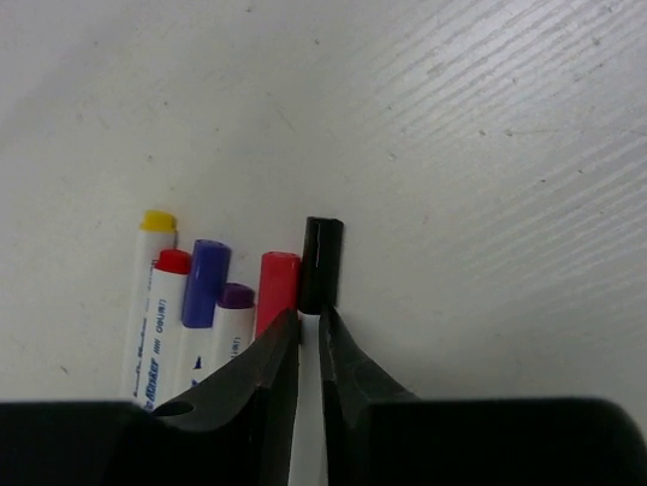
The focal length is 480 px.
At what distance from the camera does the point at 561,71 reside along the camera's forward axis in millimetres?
130

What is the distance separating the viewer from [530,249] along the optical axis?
0.441ft

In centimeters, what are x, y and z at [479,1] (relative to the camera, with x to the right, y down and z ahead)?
(4.5, -6.9, 13.6)

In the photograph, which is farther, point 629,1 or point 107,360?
point 107,360

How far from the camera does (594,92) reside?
0.127 meters

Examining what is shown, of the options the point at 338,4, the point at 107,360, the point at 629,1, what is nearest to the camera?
the point at 629,1

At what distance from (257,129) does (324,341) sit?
75mm

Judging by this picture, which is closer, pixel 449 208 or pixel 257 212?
pixel 449 208

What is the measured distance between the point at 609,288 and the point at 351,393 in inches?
3.47

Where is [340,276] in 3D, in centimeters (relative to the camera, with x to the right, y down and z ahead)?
(0.6, 1.1, 15.5)

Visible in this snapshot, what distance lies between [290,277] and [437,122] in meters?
0.066

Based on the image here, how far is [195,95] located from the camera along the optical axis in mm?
171

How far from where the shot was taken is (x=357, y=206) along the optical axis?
0.152 m

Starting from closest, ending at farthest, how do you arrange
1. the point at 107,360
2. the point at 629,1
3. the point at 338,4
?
the point at 629,1
the point at 338,4
the point at 107,360

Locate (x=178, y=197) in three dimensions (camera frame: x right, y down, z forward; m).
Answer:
(-0.053, -0.016, 0.176)

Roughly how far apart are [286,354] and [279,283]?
0.044 m

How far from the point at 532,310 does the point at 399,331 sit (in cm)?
3.9

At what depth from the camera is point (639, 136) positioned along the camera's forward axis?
0.124 m

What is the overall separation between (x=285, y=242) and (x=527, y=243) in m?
0.076

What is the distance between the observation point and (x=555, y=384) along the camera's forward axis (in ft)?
0.439

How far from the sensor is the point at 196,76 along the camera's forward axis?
170 mm

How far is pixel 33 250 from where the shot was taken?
0.668ft

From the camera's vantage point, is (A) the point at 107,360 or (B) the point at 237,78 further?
(A) the point at 107,360
